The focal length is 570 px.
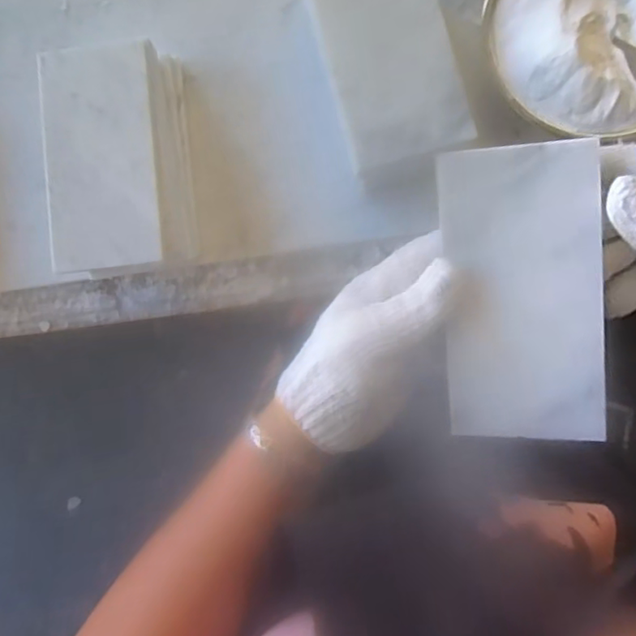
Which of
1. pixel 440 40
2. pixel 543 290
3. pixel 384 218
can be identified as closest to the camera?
pixel 543 290

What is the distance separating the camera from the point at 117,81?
0.367 m

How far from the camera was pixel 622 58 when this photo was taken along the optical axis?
0.363 metres

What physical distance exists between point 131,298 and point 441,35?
294 millimetres

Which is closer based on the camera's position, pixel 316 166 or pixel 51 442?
pixel 316 166

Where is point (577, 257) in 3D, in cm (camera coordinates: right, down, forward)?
(12.8, -3.2, 28.2)

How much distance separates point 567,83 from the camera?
35.4 centimetres

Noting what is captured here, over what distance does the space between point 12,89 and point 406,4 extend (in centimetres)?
31.1

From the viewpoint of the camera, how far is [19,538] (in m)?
1.295

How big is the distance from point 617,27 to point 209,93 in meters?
0.290

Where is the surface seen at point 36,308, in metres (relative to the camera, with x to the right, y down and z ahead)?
(-0.225, -0.010, 0.447)

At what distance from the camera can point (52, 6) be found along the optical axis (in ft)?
1.396

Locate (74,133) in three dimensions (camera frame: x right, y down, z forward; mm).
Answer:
(-166, -127, 371)

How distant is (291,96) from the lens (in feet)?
1.387

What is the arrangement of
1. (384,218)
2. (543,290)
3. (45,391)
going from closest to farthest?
(543,290)
(384,218)
(45,391)

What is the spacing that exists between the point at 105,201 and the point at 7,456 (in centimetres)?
114.9

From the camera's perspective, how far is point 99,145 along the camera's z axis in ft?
1.219

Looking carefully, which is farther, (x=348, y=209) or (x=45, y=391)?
(x=45, y=391)

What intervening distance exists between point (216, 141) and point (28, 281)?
0.185 m

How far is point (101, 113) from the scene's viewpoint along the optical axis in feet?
1.216

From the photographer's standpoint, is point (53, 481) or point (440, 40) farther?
point (53, 481)

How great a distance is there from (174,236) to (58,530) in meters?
1.123

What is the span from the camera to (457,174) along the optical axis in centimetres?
28.5
